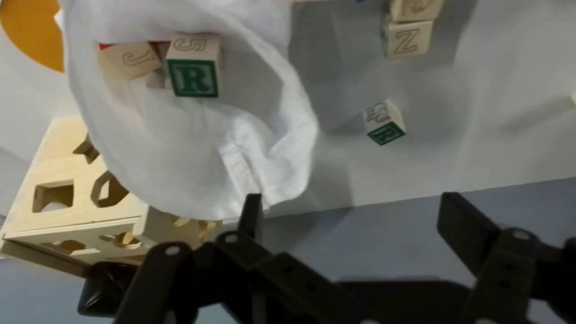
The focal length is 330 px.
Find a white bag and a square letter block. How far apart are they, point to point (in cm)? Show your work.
White bag: pixel (195, 152), depth ≈ 22.0 cm
Square letter block: pixel (192, 57), depth ≈ 19.2 cm
Gap in the image plane ≈ 5.4 cm
Depth gap = 22.0 - 19.2 = 2.8 cm
Straight-line distance = √(gap in the image plane² + depth gap²) = √(5.4² + 2.8²) = 6.1 cm
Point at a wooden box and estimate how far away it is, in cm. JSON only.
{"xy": [78, 224], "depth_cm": 26.5}
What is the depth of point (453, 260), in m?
0.48
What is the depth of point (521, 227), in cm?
47.5
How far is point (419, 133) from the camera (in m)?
0.38
